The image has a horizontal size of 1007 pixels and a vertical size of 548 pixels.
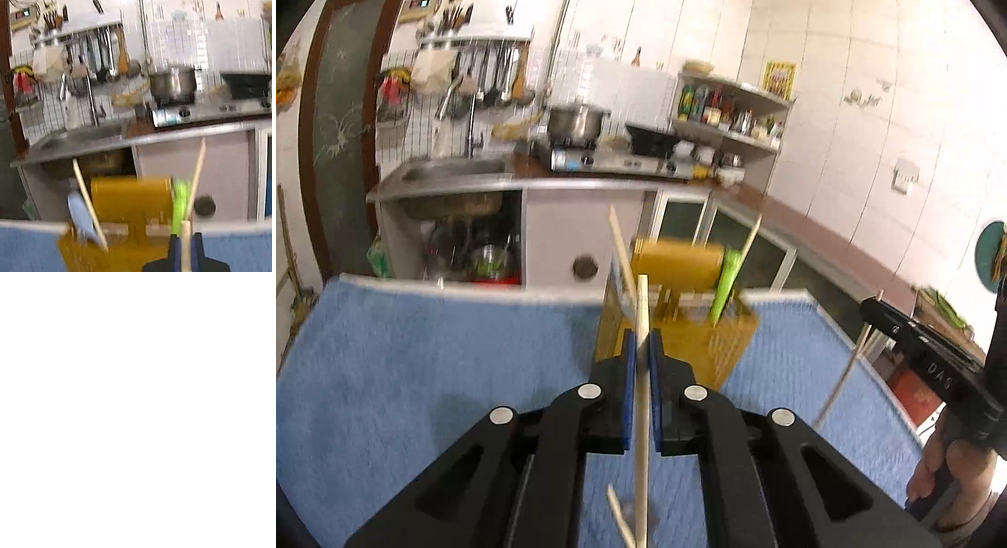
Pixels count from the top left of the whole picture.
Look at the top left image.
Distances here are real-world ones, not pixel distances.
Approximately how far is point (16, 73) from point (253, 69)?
5.168 ft

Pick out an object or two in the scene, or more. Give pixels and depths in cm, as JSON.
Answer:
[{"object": "pale blue spoon", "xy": [83, 219], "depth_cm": 30.6}]

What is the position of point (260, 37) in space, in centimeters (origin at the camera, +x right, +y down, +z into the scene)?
(83.4, -73.7, 154.6)

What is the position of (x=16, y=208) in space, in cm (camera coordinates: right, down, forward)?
(-103.3, 56.5, 191.8)

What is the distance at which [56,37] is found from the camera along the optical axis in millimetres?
1489

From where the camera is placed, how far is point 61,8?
1507 millimetres

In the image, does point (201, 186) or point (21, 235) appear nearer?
point (21, 235)

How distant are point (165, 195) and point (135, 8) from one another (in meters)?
1.52

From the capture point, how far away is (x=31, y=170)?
1227 mm

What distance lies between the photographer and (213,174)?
1233 mm

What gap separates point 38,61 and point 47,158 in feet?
2.15

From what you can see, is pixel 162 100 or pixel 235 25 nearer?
pixel 162 100

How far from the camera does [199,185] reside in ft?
4.10

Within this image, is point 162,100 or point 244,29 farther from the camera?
point 244,29

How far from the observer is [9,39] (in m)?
1.56

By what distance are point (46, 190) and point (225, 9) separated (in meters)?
1.61

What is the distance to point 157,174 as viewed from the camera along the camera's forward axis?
1.21m

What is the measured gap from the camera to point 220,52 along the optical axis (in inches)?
62.24
